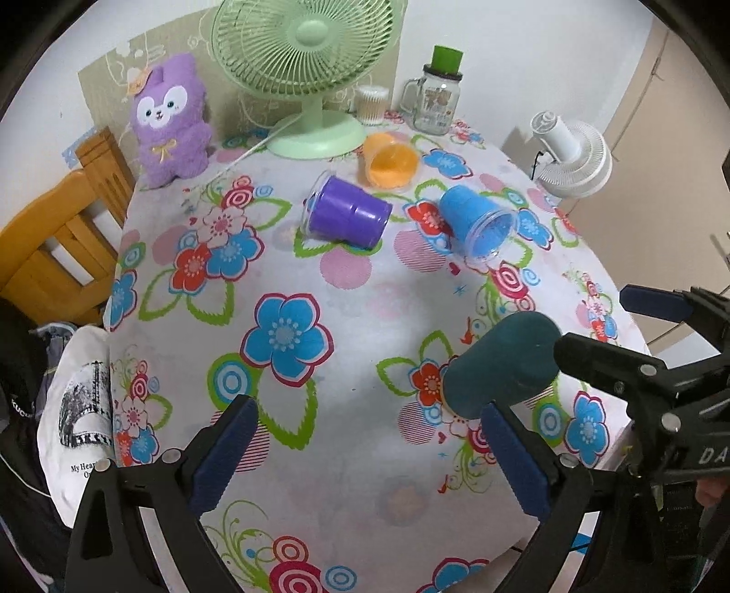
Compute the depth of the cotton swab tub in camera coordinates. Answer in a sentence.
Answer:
From the viewpoint of this photo, the cotton swab tub is 41.6 centimeters away.
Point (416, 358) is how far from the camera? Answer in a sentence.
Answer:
Seen from the camera, point (416, 358) lies at a depth of 25.8 centimeters.
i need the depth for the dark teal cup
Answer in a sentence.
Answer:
The dark teal cup lies at roughly 15.1 centimeters from the camera.
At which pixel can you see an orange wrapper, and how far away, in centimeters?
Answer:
This image doesn't seem to have an orange wrapper in it.
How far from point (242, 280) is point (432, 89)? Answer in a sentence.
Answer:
Measured point to point, point (432, 89) and point (242, 280) are 45.7 centimeters apart.
